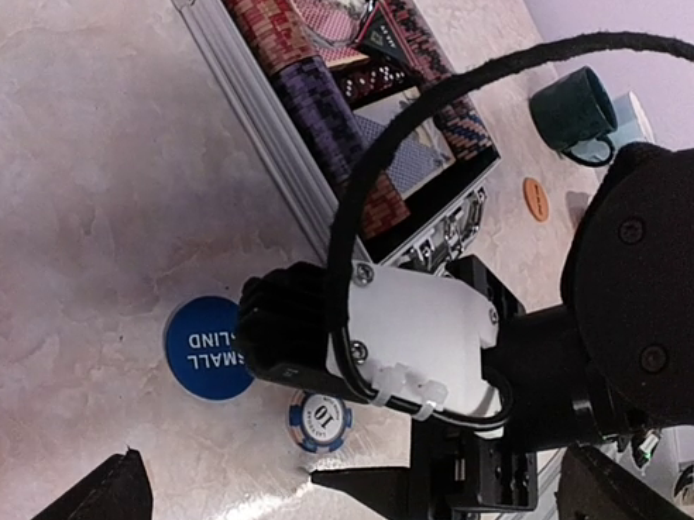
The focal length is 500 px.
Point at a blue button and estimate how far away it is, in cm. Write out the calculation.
Position in the image: (208, 367)
Endpoints: (195, 298), (217, 399)
Span in the image = sqrt((217 - 195)**2 + (399 - 298)**2) = 103 px
Actual span ~ 4.8 cm
Distance from the camera = focal length * actual span / span in the image = 500 * 4.8 / 103 = 23.3 cm
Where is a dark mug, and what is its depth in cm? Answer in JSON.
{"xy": [571, 110], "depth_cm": 53.2}
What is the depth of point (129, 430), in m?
0.185
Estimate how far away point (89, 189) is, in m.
0.204
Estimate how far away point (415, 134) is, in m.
0.339
